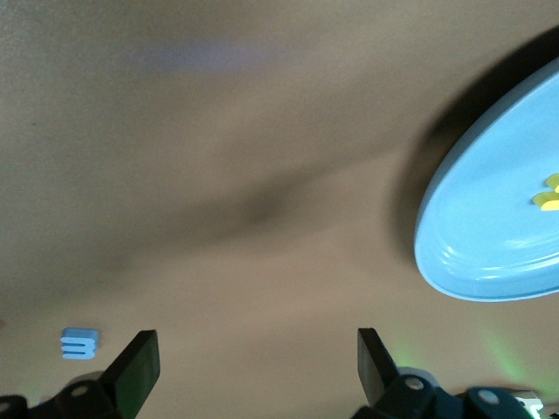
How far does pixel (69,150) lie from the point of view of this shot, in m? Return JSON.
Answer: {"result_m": 0.157}
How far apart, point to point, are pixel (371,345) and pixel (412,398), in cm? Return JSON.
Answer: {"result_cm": 3.3}
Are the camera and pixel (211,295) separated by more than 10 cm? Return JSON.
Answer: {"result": true}
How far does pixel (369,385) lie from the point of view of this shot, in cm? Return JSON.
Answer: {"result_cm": 12.8}
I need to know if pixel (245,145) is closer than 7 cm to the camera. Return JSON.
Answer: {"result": false}
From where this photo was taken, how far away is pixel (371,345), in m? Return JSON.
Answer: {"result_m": 0.130}
